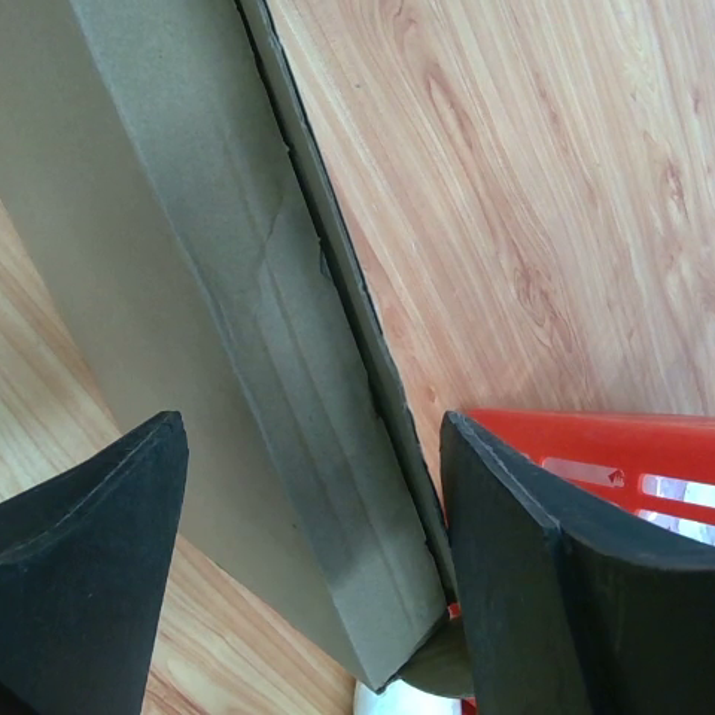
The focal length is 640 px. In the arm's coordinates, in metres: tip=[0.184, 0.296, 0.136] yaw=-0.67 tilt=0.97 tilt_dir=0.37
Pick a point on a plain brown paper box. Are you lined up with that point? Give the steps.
Plain brown paper box: pixel (110, 93)
Spot straight below the gripper: (286, 431)
Gap right in the image ≈ -0.041 m
Gap up in the image ≈ 0.067 m
Image right, in the arm's axes = (cos(yaw), sin(yaw)) = (cos(-0.67), sin(-0.67)) = (0.784, -0.621)
Image up, in the arm's axes = (-sin(yaw), cos(yaw)) = (0.621, 0.784)
Move = gap right × image right + gap up × image up = -0.041 × (0.784, -0.621) + 0.067 × (0.621, 0.784) = (0.009, 0.078) m
New position = tip + move = (0.184, 0.296) + (0.009, 0.078) = (0.193, 0.374) m
Distance to move = √(0.009² + 0.078²) = 0.079 m
Lined up (within 0.02 m)? 0.079 ≥ 0.02, so no
